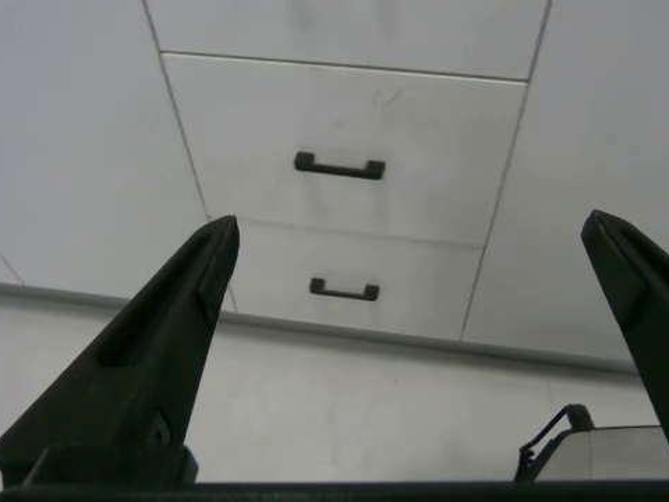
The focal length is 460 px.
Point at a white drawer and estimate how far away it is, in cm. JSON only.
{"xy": [468, 36], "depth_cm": 41.4}
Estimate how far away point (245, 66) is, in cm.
45.4
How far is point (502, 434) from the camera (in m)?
0.718
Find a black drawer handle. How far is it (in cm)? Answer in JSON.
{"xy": [304, 161], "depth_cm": 51.0}
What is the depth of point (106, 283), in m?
0.713
